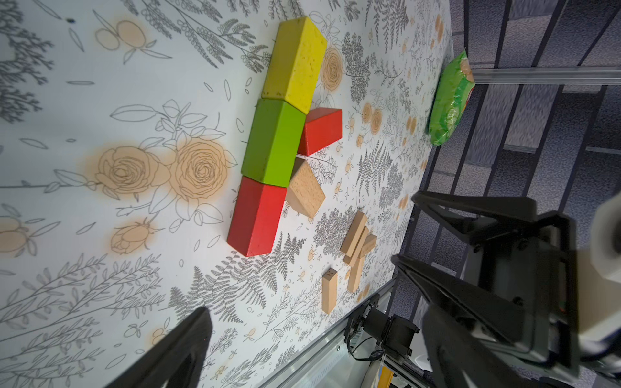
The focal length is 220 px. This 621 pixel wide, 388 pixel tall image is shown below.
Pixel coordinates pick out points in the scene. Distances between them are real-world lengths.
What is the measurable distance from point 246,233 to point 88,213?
9.2 cm

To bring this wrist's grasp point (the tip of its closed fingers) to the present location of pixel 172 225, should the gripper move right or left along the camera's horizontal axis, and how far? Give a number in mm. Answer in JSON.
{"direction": "left", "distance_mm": 99}

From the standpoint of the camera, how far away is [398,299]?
2.723 feet

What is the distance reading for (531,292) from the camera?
0.439 feet

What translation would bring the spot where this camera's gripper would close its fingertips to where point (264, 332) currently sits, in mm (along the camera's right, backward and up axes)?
(-61, -175, -112)

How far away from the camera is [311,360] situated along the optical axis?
0.40 metres

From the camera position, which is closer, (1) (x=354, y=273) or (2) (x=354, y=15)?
(2) (x=354, y=15)

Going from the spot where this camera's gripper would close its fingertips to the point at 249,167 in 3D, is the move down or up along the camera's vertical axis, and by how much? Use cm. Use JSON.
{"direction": "up", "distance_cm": 7.0}

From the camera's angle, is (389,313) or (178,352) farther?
(389,313)

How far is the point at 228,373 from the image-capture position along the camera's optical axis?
237 mm

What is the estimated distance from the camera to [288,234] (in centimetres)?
25.7

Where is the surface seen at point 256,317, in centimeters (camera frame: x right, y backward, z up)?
(-6.6, -24.9, -13.4)

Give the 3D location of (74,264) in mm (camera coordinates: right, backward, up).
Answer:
(-130, -118, -37)

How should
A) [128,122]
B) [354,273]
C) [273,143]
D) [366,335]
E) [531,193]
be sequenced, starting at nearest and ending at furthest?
1. [128,122]
2. [273,143]
3. [354,273]
4. [366,335]
5. [531,193]

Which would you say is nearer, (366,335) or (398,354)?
(398,354)

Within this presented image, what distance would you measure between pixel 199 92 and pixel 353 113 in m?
0.21

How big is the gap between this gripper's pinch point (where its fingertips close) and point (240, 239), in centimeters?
10.5

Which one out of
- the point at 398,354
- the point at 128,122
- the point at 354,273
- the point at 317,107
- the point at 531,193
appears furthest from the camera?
the point at 531,193

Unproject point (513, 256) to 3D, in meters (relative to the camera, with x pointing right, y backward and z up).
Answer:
(0.146, -0.159, -0.044)

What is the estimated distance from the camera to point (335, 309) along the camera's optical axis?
433mm

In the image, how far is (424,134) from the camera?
2.017 ft

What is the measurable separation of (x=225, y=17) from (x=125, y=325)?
20.4 cm

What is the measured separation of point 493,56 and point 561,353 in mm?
836

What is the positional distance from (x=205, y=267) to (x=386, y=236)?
1.620 ft

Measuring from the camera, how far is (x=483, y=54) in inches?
26.55

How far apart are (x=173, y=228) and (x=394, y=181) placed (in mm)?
471

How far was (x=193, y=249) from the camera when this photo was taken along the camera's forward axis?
0.17 meters
